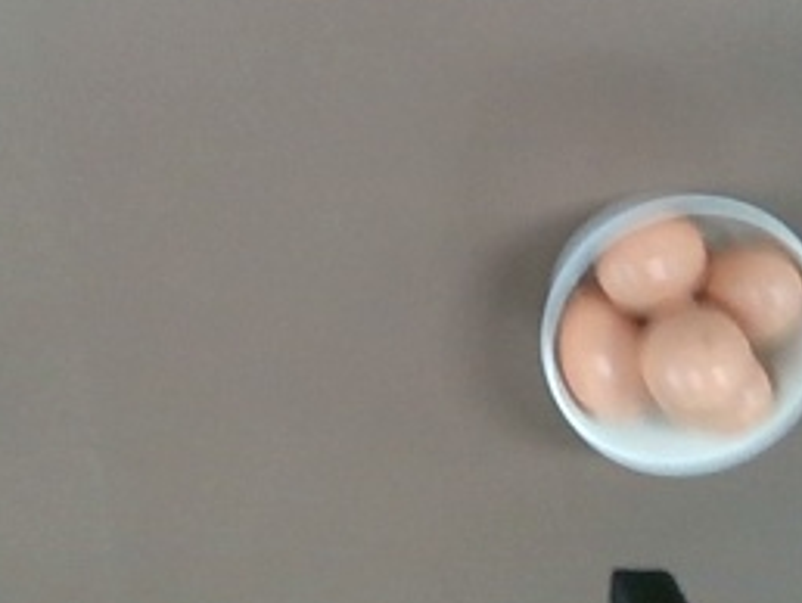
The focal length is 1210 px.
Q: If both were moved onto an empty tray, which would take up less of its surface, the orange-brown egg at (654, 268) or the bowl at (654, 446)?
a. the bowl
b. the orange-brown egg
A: b.
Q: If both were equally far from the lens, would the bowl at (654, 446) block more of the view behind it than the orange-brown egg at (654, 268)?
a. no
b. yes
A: b.
